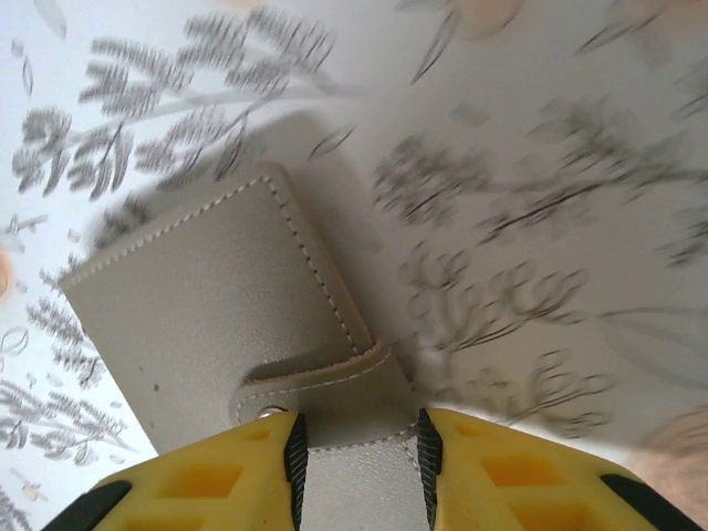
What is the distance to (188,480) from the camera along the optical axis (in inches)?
2.72

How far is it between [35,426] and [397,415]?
0.165 m

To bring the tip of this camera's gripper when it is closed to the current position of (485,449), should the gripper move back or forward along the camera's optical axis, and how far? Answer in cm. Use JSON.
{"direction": "back", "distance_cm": 2.2}

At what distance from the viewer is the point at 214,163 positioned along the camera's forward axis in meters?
0.101

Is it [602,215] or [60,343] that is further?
[60,343]

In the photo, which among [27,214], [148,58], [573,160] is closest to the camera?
[573,160]

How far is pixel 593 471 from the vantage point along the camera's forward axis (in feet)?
0.208

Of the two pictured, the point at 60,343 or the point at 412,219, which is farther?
the point at 60,343

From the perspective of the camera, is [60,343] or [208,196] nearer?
[208,196]

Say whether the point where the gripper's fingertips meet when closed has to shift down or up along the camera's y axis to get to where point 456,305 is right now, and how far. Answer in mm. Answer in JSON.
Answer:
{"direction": "up", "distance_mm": 27}

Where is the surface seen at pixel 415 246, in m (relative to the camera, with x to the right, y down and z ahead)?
(0.012, -0.004, 0.091)

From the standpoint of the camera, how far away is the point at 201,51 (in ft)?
0.304

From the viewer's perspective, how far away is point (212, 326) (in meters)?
0.097

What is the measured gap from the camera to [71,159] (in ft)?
0.384

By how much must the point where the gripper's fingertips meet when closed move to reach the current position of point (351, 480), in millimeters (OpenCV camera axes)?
(-3, 14, 7)

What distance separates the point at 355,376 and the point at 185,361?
43 millimetres

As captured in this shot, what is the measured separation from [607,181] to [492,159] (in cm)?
2.0

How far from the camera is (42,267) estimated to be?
0.137m

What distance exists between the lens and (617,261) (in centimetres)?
7.8

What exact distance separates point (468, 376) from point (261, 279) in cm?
5.0

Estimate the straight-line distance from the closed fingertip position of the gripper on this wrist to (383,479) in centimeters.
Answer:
1.5

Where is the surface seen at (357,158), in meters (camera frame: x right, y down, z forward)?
(0.000, -0.022, 0.089)

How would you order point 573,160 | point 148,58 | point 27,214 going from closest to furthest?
point 573,160, point 148,58, point 27,214

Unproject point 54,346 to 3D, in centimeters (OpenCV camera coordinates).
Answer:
(-10.6, 2.9, 14.9)

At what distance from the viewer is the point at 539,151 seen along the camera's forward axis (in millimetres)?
77

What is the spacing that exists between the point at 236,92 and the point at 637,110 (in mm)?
77
